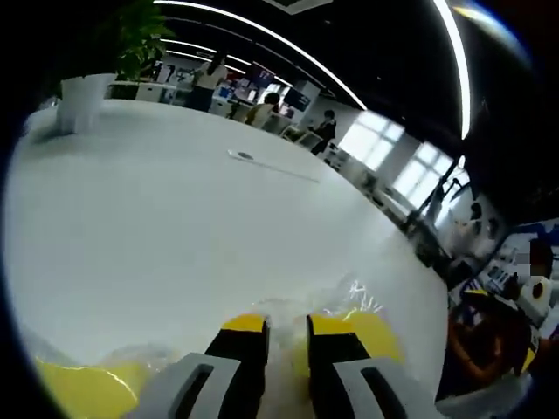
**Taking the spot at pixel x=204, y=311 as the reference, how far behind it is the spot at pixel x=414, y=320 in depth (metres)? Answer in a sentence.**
Relative to the spot at pixel x=204, y=311, the spot at pixel x=414, y=320 is further back by 0.124 m.

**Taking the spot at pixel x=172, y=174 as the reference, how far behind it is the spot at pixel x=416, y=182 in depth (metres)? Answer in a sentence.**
Relative to the spot at pixel x=172, y=174, the spot at pixel x=416, y=182 is further back by 3.272 m.

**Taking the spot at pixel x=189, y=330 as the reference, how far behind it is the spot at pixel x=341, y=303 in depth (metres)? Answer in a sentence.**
Relative to the spot at pixel x=189, y=330, the spot at pixel x=341, y=303 is further back by 0.097 m.

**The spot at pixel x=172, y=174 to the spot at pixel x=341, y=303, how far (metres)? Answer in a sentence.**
The spot at pixel x=172, y=174 and the spot at pixel x=341, y=303 are 0.276 m apart.

